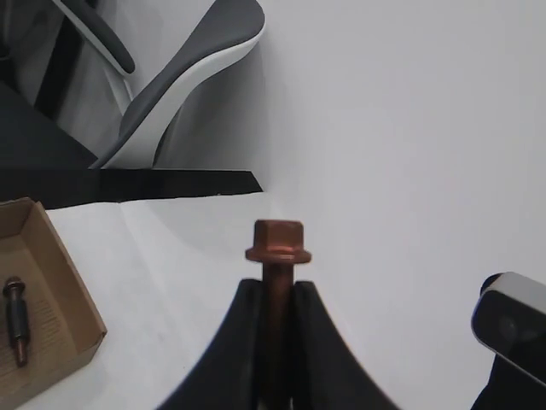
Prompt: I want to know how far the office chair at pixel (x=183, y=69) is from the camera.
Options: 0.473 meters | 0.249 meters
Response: 0.473 meters

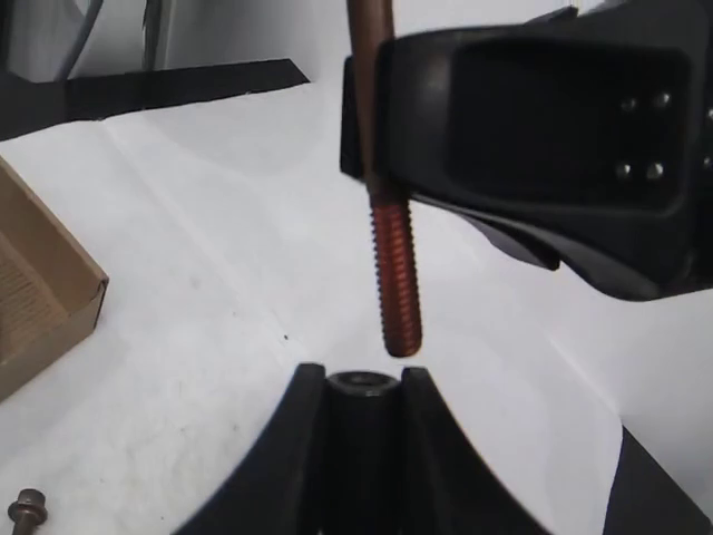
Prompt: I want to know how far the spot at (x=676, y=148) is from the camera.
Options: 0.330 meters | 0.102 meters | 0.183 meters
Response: 0.102 meters

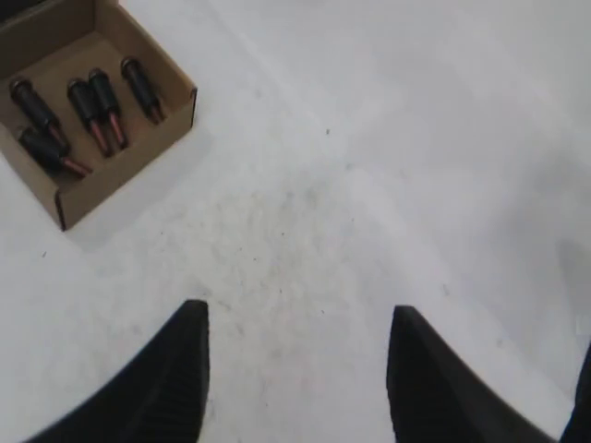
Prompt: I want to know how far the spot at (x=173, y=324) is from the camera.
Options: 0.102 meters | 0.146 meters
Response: 0.102 meters

